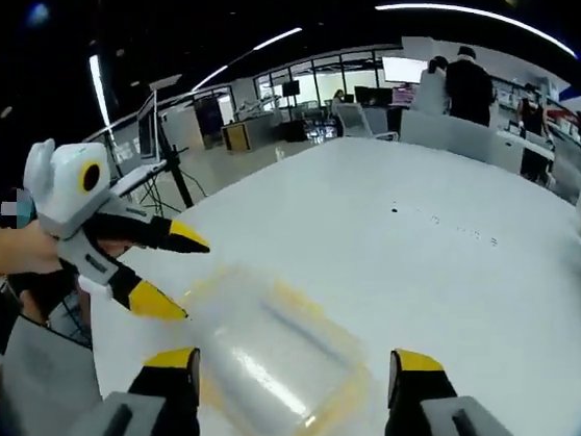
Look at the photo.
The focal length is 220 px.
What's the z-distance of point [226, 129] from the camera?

Close to 4.771 meters.

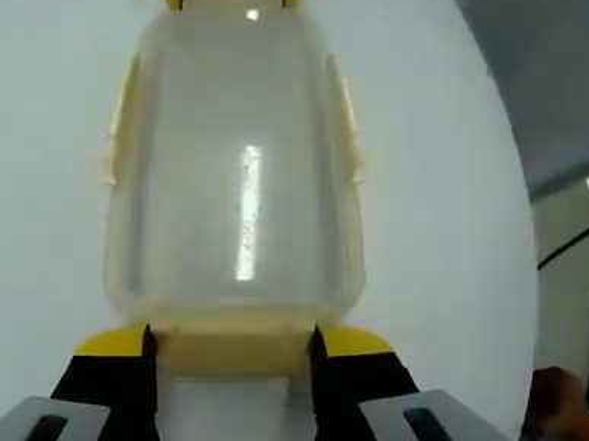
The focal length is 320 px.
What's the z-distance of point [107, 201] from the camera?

Close to 0.145 meters.

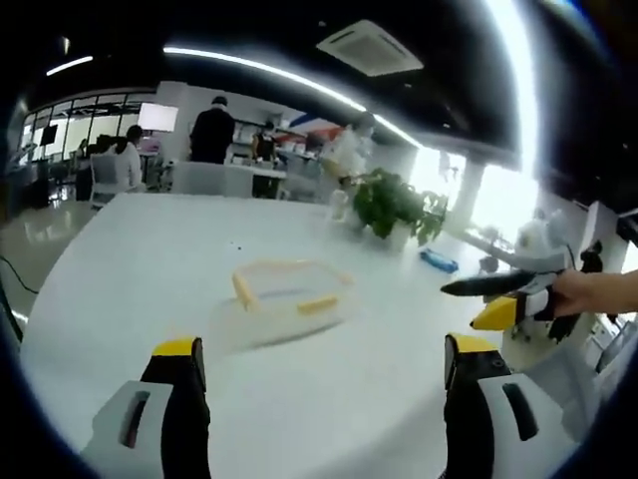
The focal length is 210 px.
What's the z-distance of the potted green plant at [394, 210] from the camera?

Close to 0.733 meters.

